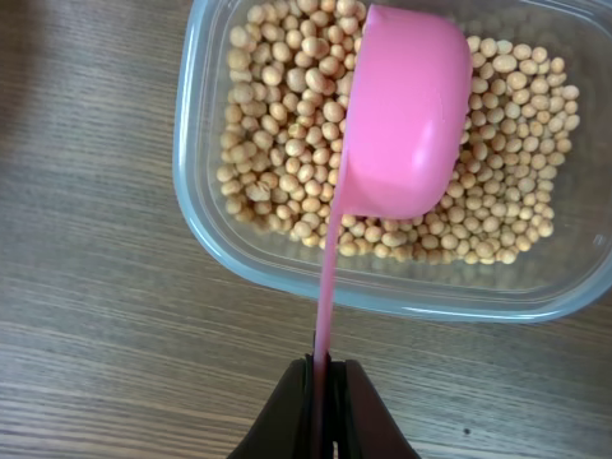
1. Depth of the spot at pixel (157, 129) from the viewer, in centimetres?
20.2
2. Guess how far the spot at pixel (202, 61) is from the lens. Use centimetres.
12.8
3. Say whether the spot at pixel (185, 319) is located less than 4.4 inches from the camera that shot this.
no
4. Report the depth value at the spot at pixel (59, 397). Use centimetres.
22.8
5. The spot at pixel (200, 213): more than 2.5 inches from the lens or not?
yes
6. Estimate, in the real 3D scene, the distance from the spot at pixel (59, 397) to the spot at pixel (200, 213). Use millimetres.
166
